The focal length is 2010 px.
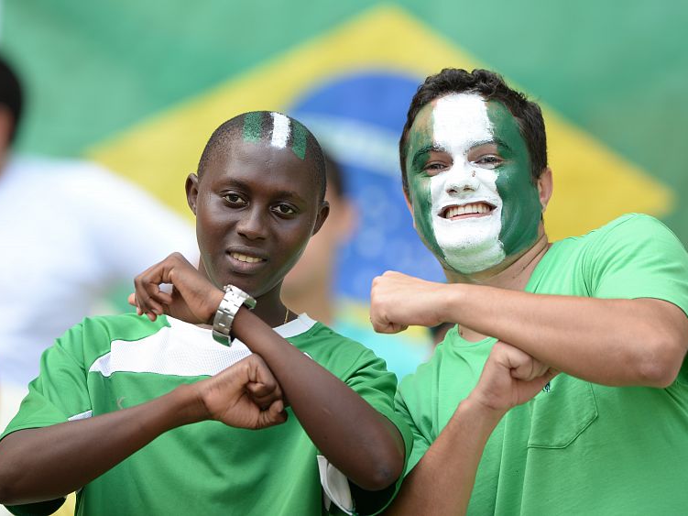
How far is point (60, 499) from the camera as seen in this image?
4.40 metres

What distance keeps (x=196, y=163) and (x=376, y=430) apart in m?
5.01

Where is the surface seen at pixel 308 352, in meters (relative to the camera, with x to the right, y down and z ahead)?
(-0.09, 0.23, 4.82)

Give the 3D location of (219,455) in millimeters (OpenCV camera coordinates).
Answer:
(-279, 441, 4492)

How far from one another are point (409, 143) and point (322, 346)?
0.85 metres

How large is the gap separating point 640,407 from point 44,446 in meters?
1.37

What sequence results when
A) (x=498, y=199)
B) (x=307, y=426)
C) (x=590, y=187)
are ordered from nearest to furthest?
(x=307, y=426) → (x=498, y=199) → (x=590, y=187)

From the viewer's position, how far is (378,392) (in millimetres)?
4555

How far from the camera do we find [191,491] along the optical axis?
4402 millimetres

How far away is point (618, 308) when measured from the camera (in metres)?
4.18

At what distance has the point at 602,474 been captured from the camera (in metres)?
4.55

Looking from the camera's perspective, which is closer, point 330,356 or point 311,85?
point 330,356

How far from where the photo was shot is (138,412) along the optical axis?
409 cm

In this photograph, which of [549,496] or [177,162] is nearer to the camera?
[549,496]

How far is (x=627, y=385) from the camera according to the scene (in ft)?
13.7

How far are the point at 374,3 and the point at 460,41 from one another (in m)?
0.47

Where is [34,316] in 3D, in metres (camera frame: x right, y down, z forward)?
(-1.35, 0.26, 8.73)

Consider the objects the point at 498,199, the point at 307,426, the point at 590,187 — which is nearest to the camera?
the point at 307,426

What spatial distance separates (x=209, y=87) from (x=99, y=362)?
15.0 feet

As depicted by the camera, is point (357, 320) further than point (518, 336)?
Yes

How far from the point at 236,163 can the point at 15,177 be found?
440 centimetres

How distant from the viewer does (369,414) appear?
4.15 m

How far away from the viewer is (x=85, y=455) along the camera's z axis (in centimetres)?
405
